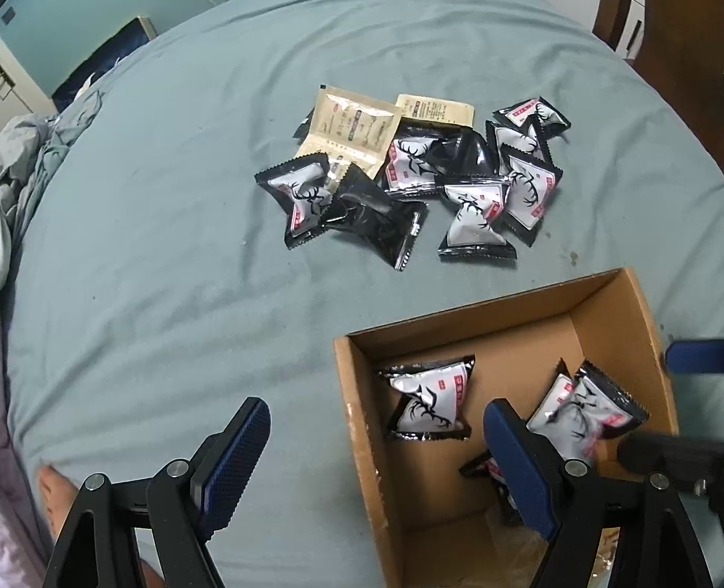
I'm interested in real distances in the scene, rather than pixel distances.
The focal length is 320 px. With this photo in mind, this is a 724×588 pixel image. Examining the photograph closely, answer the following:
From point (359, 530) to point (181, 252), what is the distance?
0.290 m

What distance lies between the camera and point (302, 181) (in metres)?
0.259

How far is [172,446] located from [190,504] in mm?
215

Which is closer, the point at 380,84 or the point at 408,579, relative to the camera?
the point at 408,579

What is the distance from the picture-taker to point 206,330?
0.252 meters

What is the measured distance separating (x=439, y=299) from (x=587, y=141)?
271 mm

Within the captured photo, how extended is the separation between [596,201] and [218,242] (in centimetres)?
36.5

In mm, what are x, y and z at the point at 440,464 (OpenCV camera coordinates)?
(53, 117, 196)

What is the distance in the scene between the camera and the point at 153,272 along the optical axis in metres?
0.282

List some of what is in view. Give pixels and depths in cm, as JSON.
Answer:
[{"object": "bed", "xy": [171, 297], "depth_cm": 26.8}, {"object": "cardboard box", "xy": [616, 313], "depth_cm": 16.1}]

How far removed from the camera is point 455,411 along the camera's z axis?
0.189 metres

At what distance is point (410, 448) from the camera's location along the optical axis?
0.202 metres

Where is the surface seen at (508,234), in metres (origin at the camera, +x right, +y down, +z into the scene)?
(0.120, -0.051, 0.246)

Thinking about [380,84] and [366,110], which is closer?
[366,110]

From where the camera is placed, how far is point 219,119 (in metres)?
0.344

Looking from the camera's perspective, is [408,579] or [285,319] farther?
[285,319]

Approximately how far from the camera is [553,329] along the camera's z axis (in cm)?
21.5

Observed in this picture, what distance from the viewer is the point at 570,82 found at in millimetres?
312
